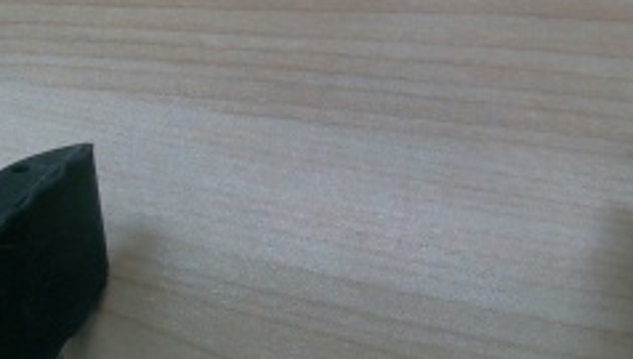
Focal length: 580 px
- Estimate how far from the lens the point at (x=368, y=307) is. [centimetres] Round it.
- Roughly 10 cm.
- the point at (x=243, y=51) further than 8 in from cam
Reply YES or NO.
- NO
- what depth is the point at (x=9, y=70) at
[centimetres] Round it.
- It's 12 cm away.
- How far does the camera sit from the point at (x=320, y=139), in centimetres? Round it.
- Around 11 cm.
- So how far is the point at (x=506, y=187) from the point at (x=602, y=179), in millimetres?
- 18 mm
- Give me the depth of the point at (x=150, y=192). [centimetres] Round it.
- Approximately 11 cm.
